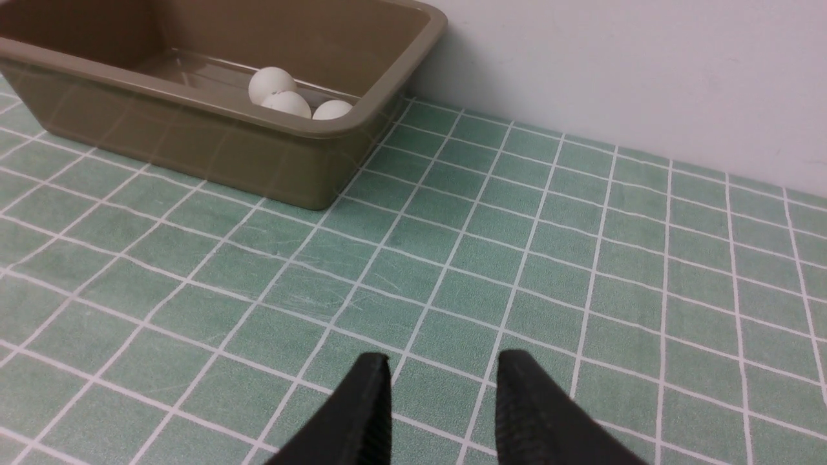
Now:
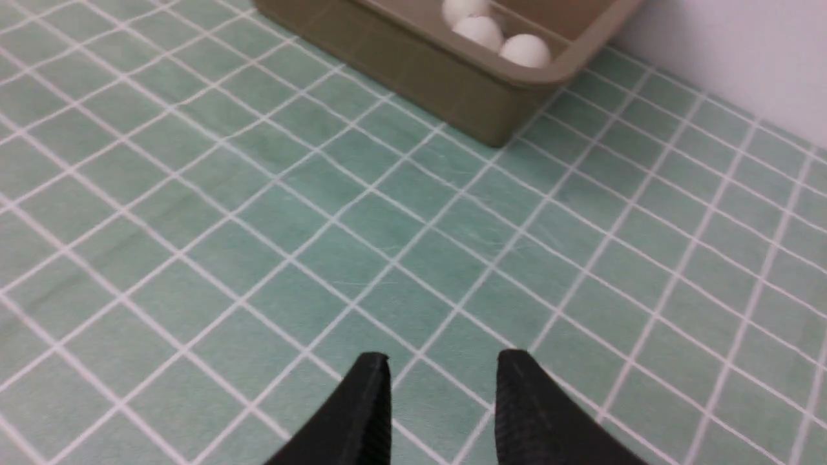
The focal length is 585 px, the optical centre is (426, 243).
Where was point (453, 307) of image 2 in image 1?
[292, 381]
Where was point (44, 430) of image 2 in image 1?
out of view
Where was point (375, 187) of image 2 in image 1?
[191, 278]
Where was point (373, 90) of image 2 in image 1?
[183, 182]
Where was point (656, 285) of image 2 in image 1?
[497, 301]
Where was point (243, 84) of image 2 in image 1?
[33, 206]
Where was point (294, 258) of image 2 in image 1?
[99, 377]
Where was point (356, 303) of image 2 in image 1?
[178, 408]
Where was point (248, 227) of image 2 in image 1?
[41, 356]
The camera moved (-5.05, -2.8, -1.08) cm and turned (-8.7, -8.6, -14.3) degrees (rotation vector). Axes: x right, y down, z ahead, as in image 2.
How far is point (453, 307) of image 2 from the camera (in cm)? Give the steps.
In image 1: (292, 381)
Lens distortion: small
Corrected for the turn = (292, 381) rotated by (8.7, 8.6, 14.3) degrees = (365, 263)
Disparity in x = 365 - 453 = -88 px
Pixels from centre = 365 - 426 = -61 px
Depth = (focal length * move right - pixels from centre * move ahead) / disparity = (585 * (-5.05) - (-61) * (-1.08)) / (-88) = (-2954.25 - 65.88) / (-88) = -3020.13 / (-88) = 34.3 cm
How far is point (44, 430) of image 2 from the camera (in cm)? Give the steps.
In image 1: out of view, so can't triangulate
Estimated depth ≈ 27.6 cm
